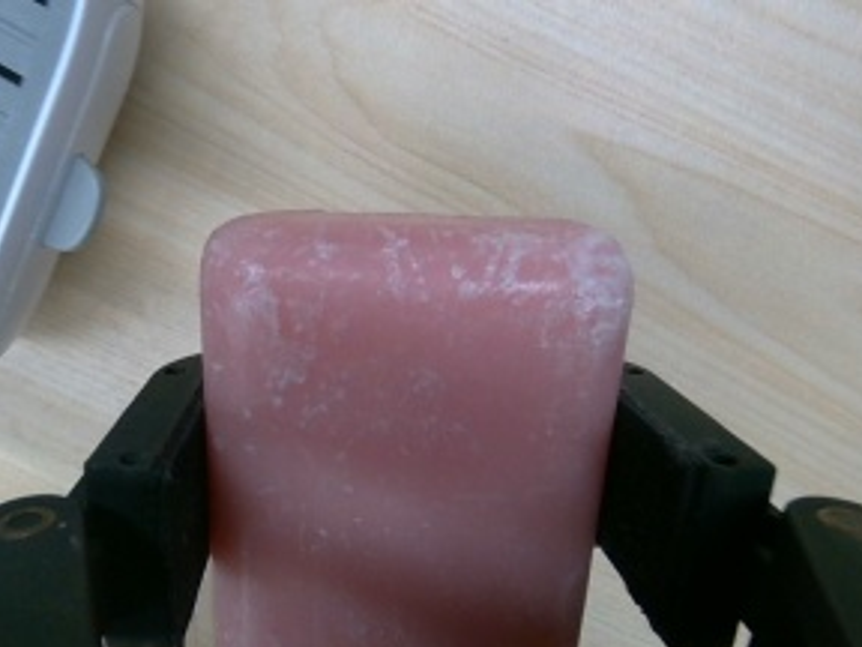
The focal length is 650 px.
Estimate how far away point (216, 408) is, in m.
0.080
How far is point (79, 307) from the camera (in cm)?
18.4
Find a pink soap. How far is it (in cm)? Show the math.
Pixel: (414, 336)
Edges: (214, 465), (603, 465)
Span in the image = 603 − 214 = 389 px
Physical span ≈ 4.8 cm
Distance from the camera = focal length × physical span / span in the image = 650 × 4.8 / 389 = 8.0 cm
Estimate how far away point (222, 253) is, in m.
0.075
